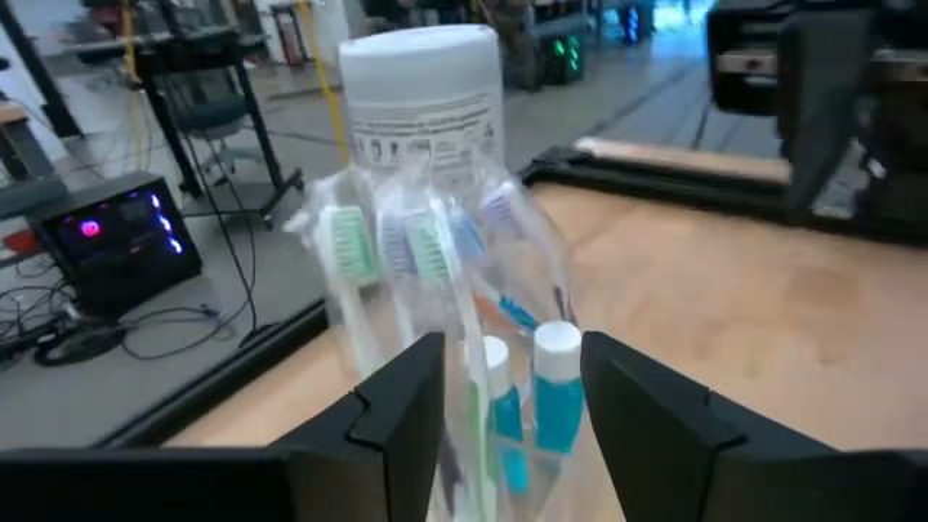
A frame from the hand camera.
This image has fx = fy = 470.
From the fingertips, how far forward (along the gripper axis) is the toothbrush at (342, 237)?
About 8.0 cm, forward only.
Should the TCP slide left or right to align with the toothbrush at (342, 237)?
Left, judging by the image.
